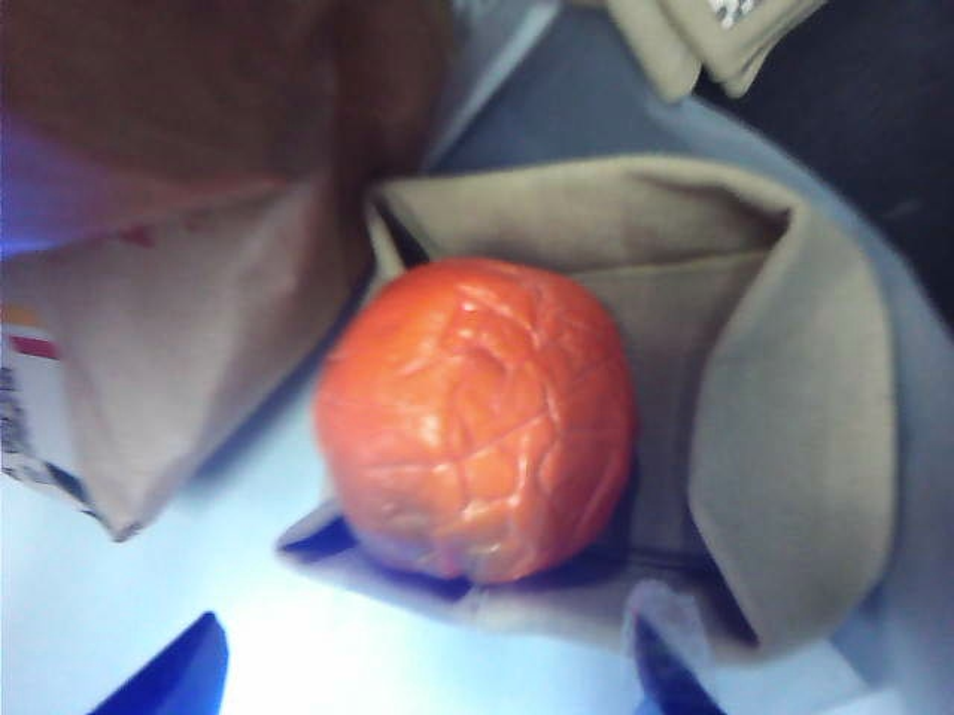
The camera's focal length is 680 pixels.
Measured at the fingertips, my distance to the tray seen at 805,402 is 100 millimetres.
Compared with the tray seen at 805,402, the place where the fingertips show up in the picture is lower.
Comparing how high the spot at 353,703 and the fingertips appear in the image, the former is lower.
